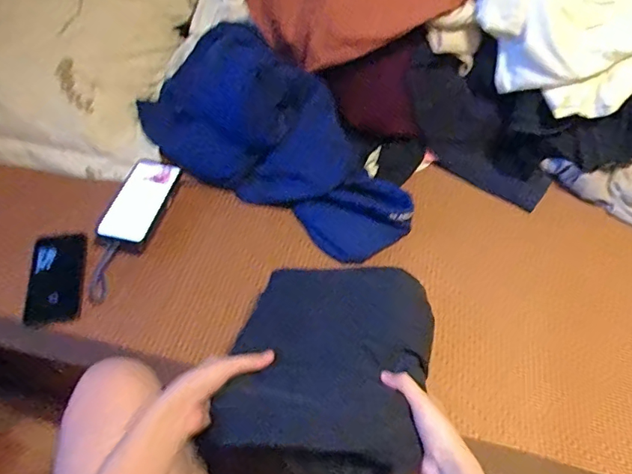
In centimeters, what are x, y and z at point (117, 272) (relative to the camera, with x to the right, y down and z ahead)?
(-30.5, 5.5, 77.7)

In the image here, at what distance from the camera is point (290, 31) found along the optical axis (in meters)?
0.830

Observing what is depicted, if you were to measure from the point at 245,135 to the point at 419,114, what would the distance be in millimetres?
319

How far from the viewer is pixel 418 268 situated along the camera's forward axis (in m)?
0.770

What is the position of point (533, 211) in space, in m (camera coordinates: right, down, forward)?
(0.401, -0.047, 0.845)

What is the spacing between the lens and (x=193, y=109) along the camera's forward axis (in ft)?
2.903

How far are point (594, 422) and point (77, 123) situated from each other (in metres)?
0.973

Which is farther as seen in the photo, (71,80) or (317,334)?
(71,80)

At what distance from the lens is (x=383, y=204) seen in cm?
76.7

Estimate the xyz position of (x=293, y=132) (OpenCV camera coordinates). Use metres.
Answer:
(-0.036, -0.182, 0.842)

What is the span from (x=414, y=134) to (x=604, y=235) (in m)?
0.387

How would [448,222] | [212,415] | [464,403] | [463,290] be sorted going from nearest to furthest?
[212,415] → [464,403] → [463,290] → [448,222]

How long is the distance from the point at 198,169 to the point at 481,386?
580mm

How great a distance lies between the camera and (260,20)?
33.18 inches

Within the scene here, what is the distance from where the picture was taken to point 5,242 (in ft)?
3.933

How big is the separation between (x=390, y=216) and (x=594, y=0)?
0.500 meters

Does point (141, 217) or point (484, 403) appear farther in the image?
point (141, 217)

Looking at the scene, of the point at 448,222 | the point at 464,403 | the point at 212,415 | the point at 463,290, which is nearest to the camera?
the point at 212,415

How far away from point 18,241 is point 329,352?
3.146ft

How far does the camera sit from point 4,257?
1218 millimetres

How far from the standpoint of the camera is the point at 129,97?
983 millimetres

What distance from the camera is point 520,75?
0.787m

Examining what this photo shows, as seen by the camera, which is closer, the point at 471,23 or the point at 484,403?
the point at 484,403
